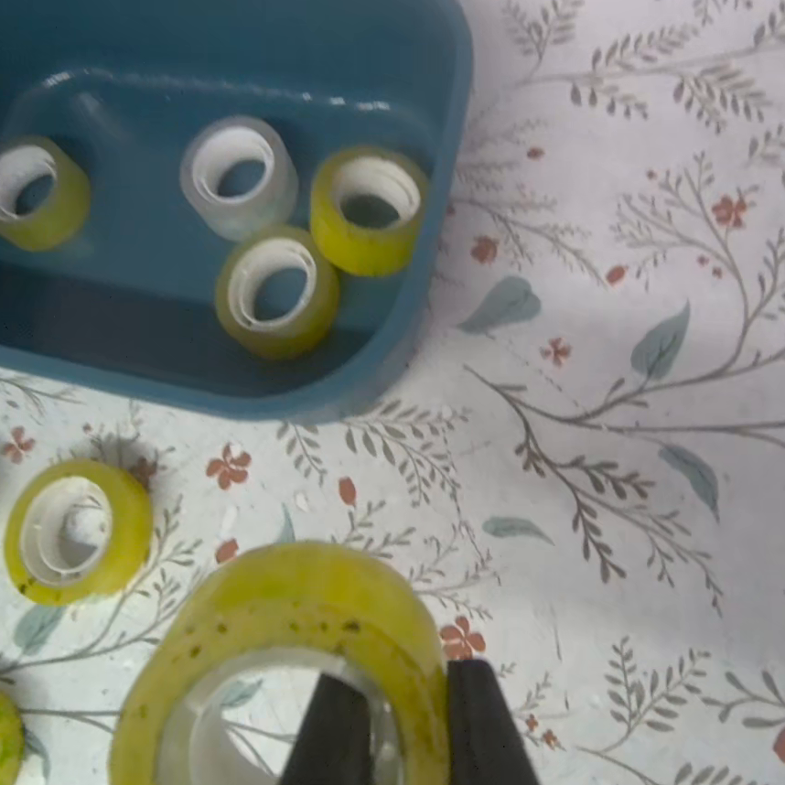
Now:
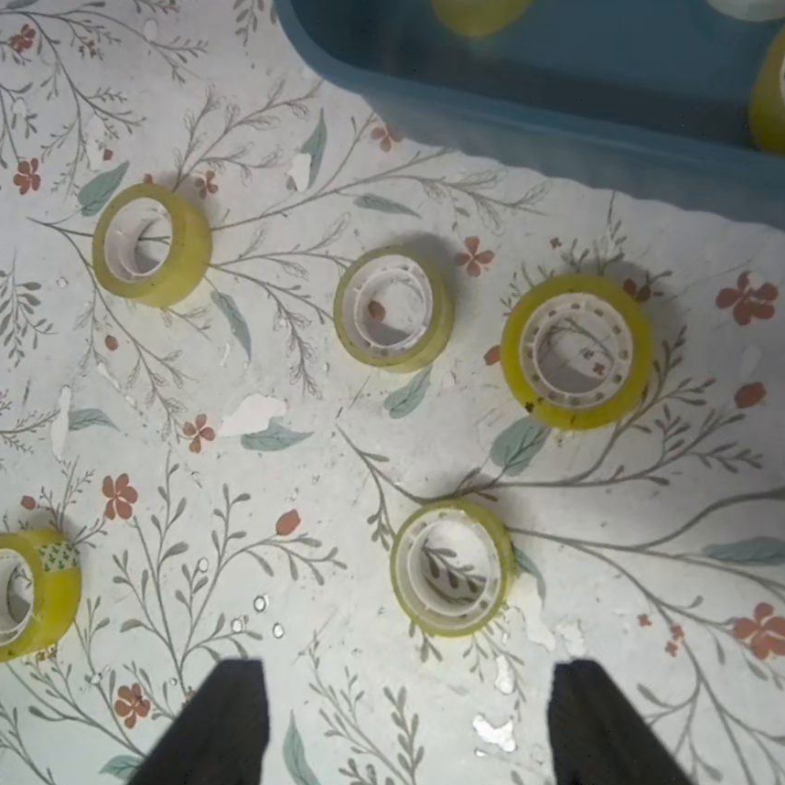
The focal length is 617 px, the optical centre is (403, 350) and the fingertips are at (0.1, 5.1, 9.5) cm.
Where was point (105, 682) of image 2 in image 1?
out of view
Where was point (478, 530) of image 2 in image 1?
out of view
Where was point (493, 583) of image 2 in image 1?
out of view
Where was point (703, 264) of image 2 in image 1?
[198, 439]
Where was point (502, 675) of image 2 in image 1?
out of view
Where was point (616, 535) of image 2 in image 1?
[114, 700]
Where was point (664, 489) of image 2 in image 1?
[156, 649]
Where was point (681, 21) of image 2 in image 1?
[185, 239]
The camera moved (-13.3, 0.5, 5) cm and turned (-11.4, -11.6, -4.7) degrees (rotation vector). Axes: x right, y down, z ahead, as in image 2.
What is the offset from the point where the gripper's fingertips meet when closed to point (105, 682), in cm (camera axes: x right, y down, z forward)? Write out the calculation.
Same point in image 1: out of view, so can't triangulate
Depth by eye: about 25.7 cm
Right of the camera: about -12.5 cm
Down from the camera: about 12.9 cm
Offset = (right, down, depth) - fingertips = (-12.5, 12.9, 25.7) - (0.1, 5.1, 9.5) = (-12.6, 7.8, 16.2) cm
Between the fingers? no
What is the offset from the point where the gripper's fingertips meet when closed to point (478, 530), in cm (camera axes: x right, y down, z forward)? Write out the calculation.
Same point in image 1: out of view, so can't triangulate
Depth by eye: about 20.1 cm
Right of the camera: about 2.4 cm
Down from the camera: about 5.5 cm
Offset = (right, down, depth) - fingertips = (2.4, 5.5, 20.1) - (0.1, 5.1, 9.5) = (2.3, 0.4, 10.6) cm
Between the fingers? no
